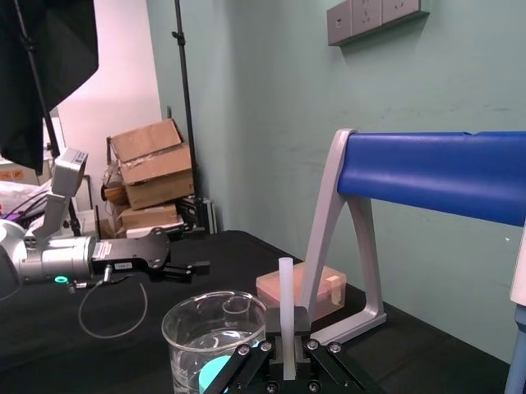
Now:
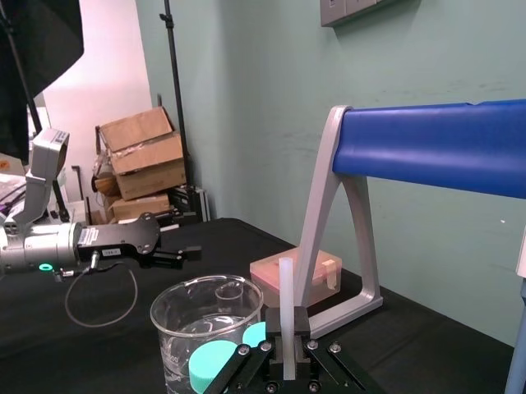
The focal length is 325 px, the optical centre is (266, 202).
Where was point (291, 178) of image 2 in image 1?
[297, 191]
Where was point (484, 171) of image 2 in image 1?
[481, 197]
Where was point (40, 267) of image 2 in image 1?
[56, 279]
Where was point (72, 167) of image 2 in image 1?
[83, 177]
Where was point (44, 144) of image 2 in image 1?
[65, 165]
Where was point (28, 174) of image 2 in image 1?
[49, 191]
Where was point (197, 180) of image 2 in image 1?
[205, 191]
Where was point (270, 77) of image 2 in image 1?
[278, 92]
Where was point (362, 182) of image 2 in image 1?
[366, 201]
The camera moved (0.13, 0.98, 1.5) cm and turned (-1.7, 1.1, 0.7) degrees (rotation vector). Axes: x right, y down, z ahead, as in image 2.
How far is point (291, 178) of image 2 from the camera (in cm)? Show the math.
In image 1: (297, 191)
Lens distortion: small
Corrected for the turn = (297, 191) rotated by (1.7, -1.1, -0.7) degrees = (291, 181)
Disparity in y = 181 − 178 = 3 px, too small to triangulate
Depth ≈ 110.8 cm
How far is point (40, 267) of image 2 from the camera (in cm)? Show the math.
In image 1: (56, 279)
Lens distortion: small
Corrected for the turn = (56, 279) rotated by (1.7, -1.1, -0.7) degrees = (49, 272)
Disparity in x = 49 − 40 = 9 px, too small to triangulate
Depth ≈ 37.9 cm
